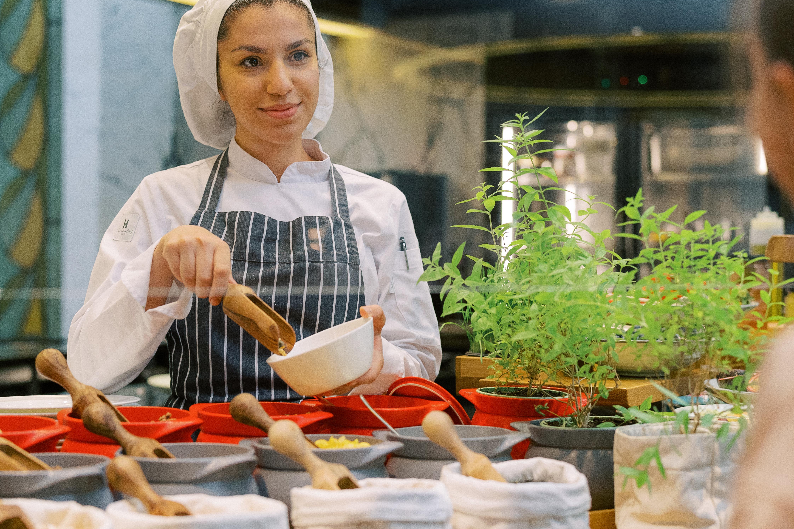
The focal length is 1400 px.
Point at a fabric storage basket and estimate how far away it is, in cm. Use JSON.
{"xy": [519, 515], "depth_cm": 149.5}
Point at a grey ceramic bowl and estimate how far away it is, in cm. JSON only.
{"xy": [327, 455], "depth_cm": 154.5}
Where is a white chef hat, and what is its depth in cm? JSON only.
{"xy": [206, 59], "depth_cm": 231.3}
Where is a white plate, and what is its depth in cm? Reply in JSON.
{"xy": [42, 404], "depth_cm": 200.0}
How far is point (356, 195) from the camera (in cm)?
240.3
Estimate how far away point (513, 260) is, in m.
1.928
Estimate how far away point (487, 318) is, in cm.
191.1
